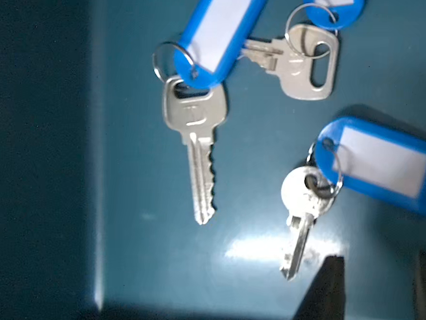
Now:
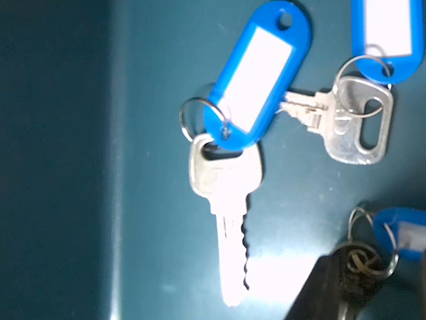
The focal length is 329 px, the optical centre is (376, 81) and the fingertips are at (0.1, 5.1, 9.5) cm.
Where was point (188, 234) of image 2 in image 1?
[164, 169]
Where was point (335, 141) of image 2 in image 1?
[289, 80]
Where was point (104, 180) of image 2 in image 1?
[87, 120]
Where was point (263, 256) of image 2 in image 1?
[230, 184]
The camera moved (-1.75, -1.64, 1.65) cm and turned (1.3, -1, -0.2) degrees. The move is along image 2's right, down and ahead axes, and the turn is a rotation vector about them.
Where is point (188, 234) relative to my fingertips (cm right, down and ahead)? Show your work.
Match in image 1: (164, 169)
Lens distortion: small
With the camera's turn undone = (164, 169) rotated by (-1.3, 1, 0.2) degrees = (170, 175)
Shift in y = 175 − 234 = -59 px
Pixels from centre = 175 − 81 = 94 px
Depth = (focal length × move down − pixels from centre × move ahead) / shift = (329 × (-1.64) − 94 × 1.65) / (-59) = (-539.56 − 155.1) / (-59) = -694.66 / (-59) = 11.8 cm
Right of the camera ≈ -6.8 cm
Down from the camera ≈ 5.1 cm
From the fingertips = (right, down, depth) − fingertips = (-6.8, 5.1, 11.8) − (0.1, 5.1, 9.5) = (-6.9, 0.0, 2.3) cm
If I closed now, would that point be between the fingertips? no
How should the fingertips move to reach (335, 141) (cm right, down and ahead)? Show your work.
Match in image 1: (289, 80)
Lens distortion: small, but non-square pixels can throw off triangulation
Depth by eye ≈ 11.1 cm
Right of the camera = (x − centre x) × depth / focal length = (335 − 376) × 11.1 / 329 = -1.4 cm
Down from the camera = (y − centre y) × depth / focal length = (141 − 81) × 11.1 / 329 = 2.0 cm
From the fingertips = (right, down, depth) − fingertips = (-1.4, 2.0, 11.1) − (0.1, 5.1, 9.5) = (-1.5, -3.1, 1.6) cm
If I closed now, would that point be between the fingertips? no
